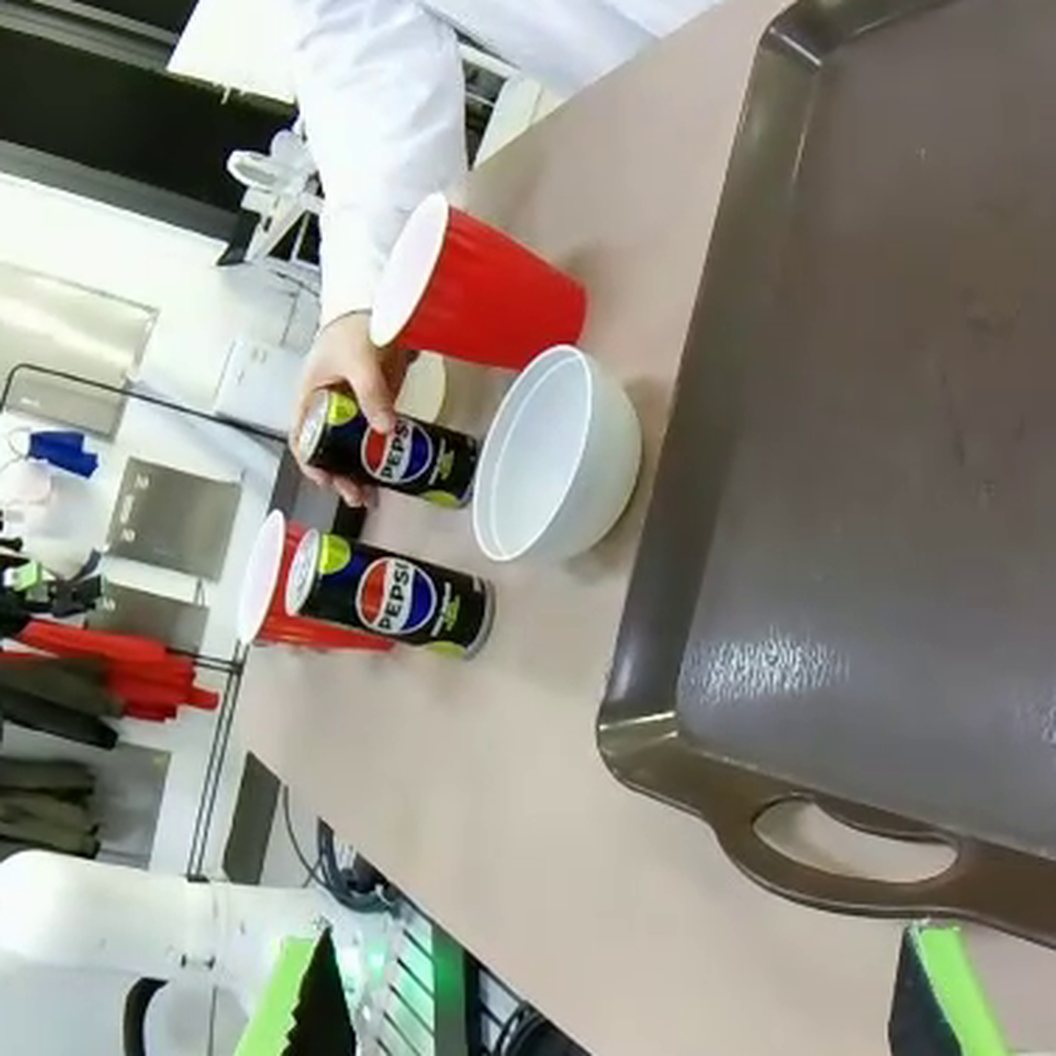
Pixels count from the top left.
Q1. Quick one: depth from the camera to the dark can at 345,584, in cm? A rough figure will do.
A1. It's roughly 56 centimeters from the lens.

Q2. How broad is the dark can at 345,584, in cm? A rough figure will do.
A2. Around 5 centimeters, I'd say.

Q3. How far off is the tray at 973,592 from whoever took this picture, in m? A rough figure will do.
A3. 0.31 meters or so.

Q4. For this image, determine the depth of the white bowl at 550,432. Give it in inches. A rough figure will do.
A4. It's roughly 21 inches from the lens.

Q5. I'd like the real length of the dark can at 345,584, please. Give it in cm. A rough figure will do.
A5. 12 centimeters end to end.

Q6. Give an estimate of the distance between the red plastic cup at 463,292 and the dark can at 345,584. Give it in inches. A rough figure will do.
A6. approx 7 inches

